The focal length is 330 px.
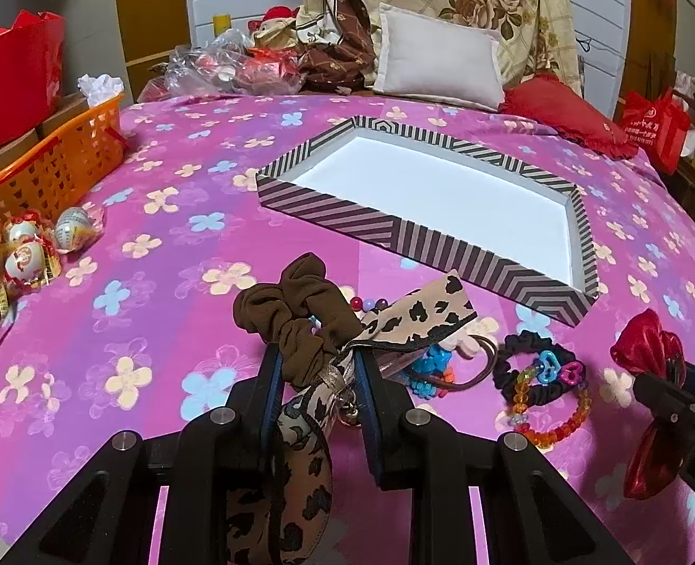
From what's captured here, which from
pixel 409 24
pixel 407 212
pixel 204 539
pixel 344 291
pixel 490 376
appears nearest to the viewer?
pixel 204 539

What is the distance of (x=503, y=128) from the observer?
52.7 cm

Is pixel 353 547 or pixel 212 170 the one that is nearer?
pixel 353 547

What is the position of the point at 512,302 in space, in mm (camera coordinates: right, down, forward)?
(137, 17, 246)

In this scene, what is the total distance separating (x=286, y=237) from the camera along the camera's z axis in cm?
29.0

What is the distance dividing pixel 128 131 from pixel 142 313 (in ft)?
1.64

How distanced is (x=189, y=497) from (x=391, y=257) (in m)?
0.25

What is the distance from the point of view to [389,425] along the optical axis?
0.250 feet

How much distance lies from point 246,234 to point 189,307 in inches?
3.71

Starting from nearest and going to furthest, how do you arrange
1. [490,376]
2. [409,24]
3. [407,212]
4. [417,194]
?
[490,376] < [407,212] < [417,194] < [409,24]

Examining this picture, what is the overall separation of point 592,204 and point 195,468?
1.802 feet

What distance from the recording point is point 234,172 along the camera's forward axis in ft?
1.23

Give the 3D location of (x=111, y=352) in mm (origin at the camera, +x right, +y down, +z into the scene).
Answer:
(-173, 53, 193)

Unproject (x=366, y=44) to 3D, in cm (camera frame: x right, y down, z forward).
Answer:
(7.5, -71.0, 79.2)

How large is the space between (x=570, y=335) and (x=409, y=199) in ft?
0.69

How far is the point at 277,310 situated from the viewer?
0.13 meters

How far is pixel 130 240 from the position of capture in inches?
11.17

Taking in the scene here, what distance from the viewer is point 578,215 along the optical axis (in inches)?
12.02

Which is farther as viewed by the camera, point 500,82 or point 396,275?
point 500,82

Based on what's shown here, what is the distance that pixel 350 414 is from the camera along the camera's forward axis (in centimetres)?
11.7

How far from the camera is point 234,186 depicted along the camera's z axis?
35.1 centimetres

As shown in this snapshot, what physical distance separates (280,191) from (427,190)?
0.544 feet

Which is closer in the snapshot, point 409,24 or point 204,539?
point 204,539
